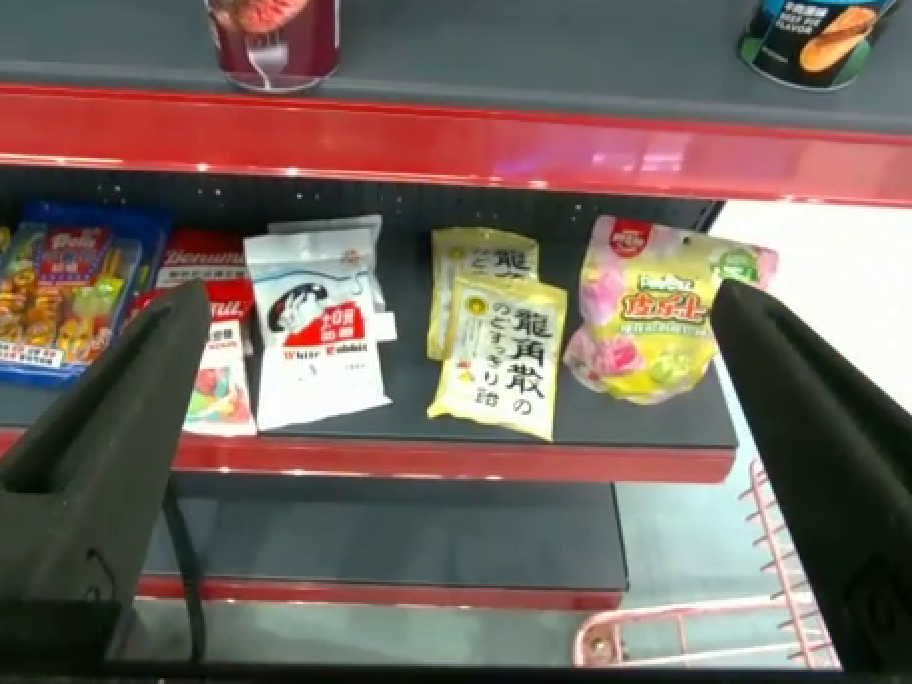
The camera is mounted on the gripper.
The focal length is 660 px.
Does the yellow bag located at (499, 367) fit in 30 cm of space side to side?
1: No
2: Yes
2
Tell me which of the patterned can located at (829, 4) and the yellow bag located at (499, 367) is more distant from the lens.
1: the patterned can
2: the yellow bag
2
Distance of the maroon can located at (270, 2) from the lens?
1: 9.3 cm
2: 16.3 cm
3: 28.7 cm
3
